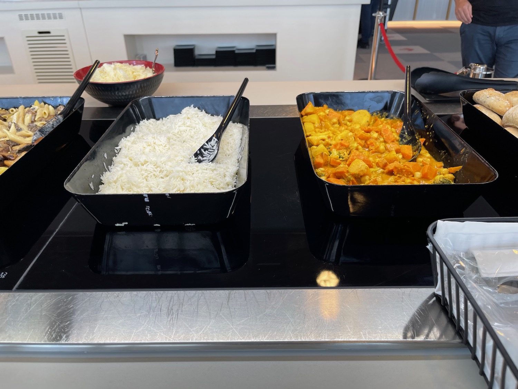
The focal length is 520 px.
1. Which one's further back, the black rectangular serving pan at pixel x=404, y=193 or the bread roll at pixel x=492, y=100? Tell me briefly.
It's the bread roll.
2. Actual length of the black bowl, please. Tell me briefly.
I'd guess 0.23m.
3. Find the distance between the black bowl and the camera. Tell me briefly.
It's about 1.40m away.
